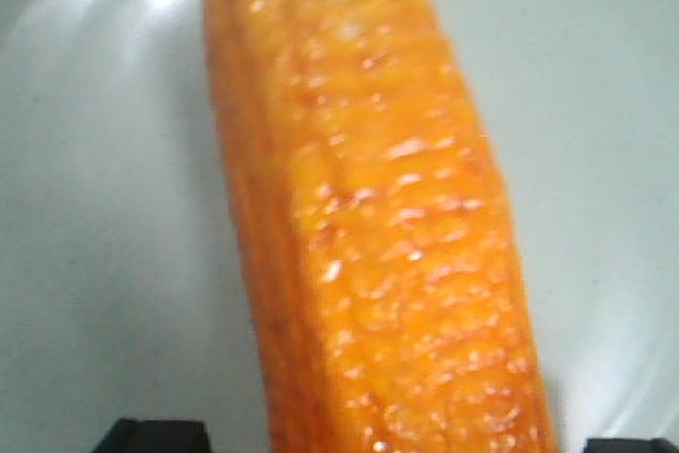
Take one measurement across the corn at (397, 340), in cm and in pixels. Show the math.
Actual span ≈ 3.7 cm
Edges: (262, 363), (528, 319)
Apparent span = √((528 - 262)² + (363 - 319)²) = 270 px
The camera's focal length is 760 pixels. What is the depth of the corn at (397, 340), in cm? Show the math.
Distance = focal length · actual span / apparent span = 760 · 3.7 / 270 = 10.4 cm
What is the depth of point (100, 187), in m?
0.131
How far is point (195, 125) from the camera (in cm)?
13.3
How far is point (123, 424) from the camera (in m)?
0.105
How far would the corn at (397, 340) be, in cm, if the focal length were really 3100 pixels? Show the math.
Distance = focal length · actual span / apparent span = 3100 · 3.7 / 270 = 42.5 cm
